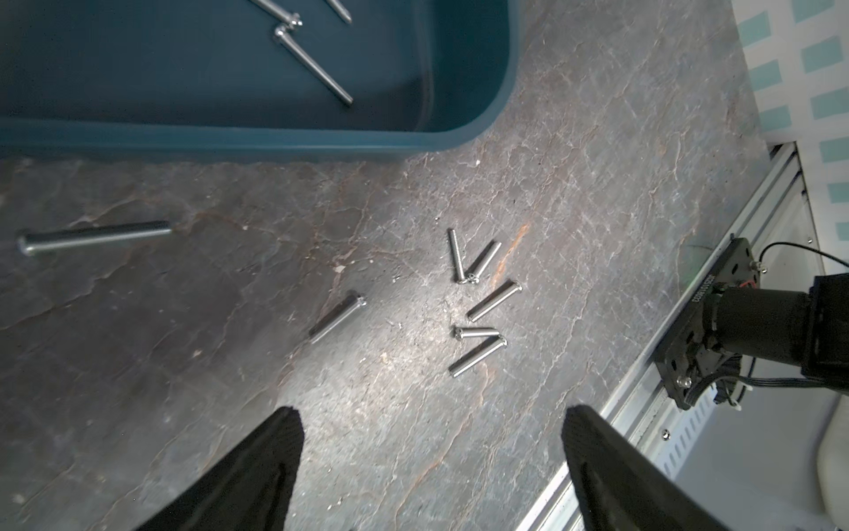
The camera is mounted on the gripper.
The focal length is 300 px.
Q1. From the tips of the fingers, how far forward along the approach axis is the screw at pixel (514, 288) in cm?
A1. about 10.7 centimeters

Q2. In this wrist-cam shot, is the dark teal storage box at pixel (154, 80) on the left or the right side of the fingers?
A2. left

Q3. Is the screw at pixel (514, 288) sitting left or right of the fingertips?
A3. right

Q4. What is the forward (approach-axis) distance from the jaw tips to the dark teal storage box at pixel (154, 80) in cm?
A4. about 7.9 centimeters

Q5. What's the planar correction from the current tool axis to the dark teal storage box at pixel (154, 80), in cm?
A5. 11.4 centimeters to the left, then 9.4 centimeters up

